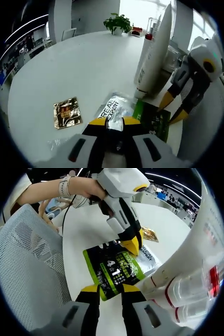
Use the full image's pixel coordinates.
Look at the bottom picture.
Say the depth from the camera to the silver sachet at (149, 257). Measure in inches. The camera is 6.5 inches from the silver sachet at (149, 257).
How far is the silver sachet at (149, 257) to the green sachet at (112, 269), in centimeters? Roughly 9.7 centimeters in a straight line.
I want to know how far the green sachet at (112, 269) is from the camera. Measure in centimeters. 14.2 centimeters, roughly.
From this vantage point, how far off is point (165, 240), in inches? Around 8.6 inches.
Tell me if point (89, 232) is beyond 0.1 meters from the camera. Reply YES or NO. YES
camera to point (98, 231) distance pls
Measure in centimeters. Close to 21.2 centimeters.
